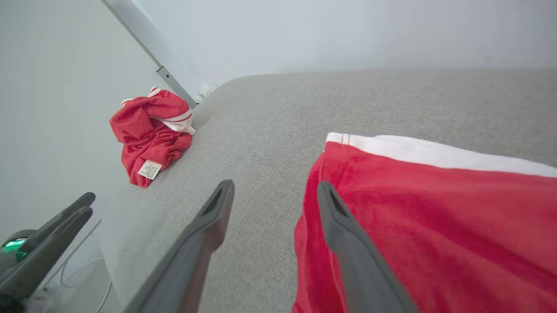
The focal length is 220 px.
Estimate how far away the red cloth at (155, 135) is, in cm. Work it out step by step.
Actual size ≈ 12.4 cm
Edges: (143, 97), (165, 167)
Size in the image = sqrt((165 - 143)^2 + (167 - 97)^2) = 73 px
Distance = focal length * actual size / size in the image = 220 * 12.4 / 73 = 37.4 cm
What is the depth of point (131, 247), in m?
0.306
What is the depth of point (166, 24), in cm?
88.1
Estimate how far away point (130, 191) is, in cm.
41.2
